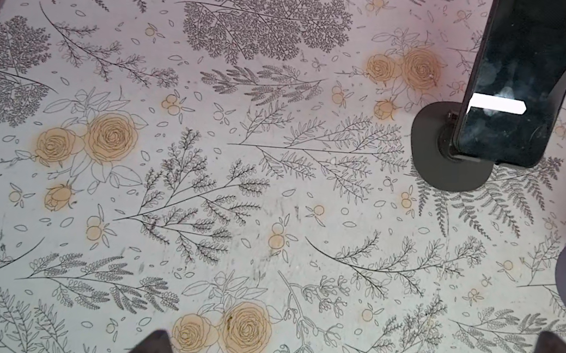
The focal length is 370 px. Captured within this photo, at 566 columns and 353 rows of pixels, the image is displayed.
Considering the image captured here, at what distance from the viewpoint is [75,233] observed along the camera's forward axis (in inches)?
12.49

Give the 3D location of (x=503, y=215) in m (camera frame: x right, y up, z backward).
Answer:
(0.198, -0.034, -0.301)

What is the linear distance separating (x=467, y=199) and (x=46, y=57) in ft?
1.220

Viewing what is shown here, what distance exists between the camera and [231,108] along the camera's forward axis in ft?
1.068

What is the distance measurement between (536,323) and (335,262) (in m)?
0.181

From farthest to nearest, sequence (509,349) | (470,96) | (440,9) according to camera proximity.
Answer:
1. (440,9)
2. (509,349)
3. (470,96)

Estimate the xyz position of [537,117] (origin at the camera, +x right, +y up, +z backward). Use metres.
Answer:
(0.182, 0.038, -0.229)

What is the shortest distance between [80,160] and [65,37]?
0.331ft

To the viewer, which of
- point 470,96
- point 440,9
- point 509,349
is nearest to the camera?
point 470,96

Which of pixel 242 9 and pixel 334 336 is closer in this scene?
pixel 334 336

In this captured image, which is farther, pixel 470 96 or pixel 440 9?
pixel 440 9

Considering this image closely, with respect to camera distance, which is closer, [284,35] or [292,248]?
[292,248]

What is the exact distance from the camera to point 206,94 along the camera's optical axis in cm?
32.8

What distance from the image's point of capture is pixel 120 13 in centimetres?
34.1

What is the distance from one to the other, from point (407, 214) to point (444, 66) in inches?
5.49

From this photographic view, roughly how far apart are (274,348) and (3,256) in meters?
0.206

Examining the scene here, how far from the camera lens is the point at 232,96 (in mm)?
327

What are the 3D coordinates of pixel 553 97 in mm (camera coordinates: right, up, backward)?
(190, 51, -222)

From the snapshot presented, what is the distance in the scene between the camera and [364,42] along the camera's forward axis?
32.9 centimetres

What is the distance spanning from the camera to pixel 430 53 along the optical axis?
1.066ft

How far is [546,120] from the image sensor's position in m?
0.228

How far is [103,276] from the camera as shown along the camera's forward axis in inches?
12.29

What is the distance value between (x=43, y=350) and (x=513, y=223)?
375 millimetres
